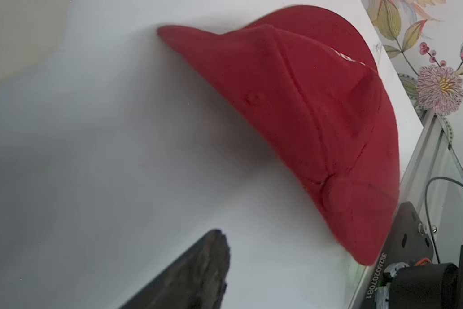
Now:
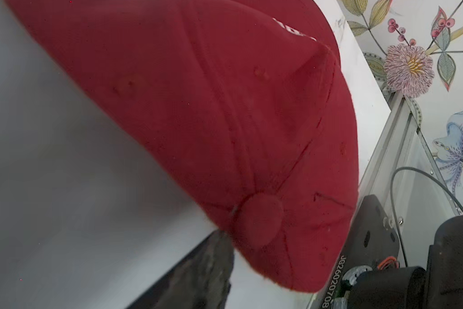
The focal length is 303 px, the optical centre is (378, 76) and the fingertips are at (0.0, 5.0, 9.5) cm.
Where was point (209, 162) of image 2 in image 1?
[303, 151]
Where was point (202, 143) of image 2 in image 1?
[299, 138]
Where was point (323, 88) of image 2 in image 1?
[374, 103]
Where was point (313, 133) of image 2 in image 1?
[368, 136]
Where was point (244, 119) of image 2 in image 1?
[325, 123]
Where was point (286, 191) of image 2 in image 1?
[353, 175]
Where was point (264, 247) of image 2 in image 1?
[339, 213]
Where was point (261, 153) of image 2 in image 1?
[337, 147]
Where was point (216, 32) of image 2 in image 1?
[301, 61]
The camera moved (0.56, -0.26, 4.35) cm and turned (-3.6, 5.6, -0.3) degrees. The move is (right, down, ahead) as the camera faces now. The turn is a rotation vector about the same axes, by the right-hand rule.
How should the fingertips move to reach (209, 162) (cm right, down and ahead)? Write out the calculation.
Same point in image 1: (303, 151)
Lens distortion: small
Corrected for the turn = (303, 151) rotated by (3.6, -5.6, 0.3) degrees = (272, 132)
Disparity in x = 272 − 209 = 63 px
Pixels from centre = 272 − 378 = -106 px
Depth = (focal length × move right − pixels from centre × move ahead) / disparity = (303 × 0.56 − (-106) × 4.35) / 63 = (169.68 − (-461.1)) / 63 = 630.78 / 63 = 10.0 cm
Right of the camera = (x − centre x) × depth / focal length = (209 − 378) × 10.0 / 303 = -5.6 cm
Down from the camera = (y − centre y) × depth / focal length = (162 − 76) × 10.0 / 303 = 2.8 cm
From the fingertips = (right, down, depth) − fingertips = (-5.6, 2.8, 10.0) − (0.0, 5.0, 9.5) = (-5.6, -2.2, 0.5) cm
Between the fingers? no
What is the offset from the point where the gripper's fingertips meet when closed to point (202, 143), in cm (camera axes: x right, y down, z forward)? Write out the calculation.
Same point in image 1: (299, 138)
Lens distortion: small
Corrected for the turn = (299, 138) rotated by (3.6, -5.6, 0.3) degrees = (267, 119)
Disparity in x = 267 − 202 = 65 px
Pixels from centre = 267 − 378 = -111 px
Depth = (focal length × move right − pixels from centre × move ahead) / disparity = (303 × 0.56 − (-111) × 4.35) / 65 = (169.68 − (-482.85)) / 65 = 652.53 / 65 = 10.0 cm
Right of the camera = (x − centre x) × depth / focal length = (202 − 378) × 10.0 / 303 = -5.8 cm
Down from the camera = (y − centre y) × depth / focal length = (143 − 76) × 10.0 / 303 = 2.2 cm
From the fingertips = (right, down, depth) − fingertips = (-5.8, 2.2, 10.0) − (0.0, 5.0, 9.5) = (-5.8, -2.8, 0.5) cm
Between the fingers? no
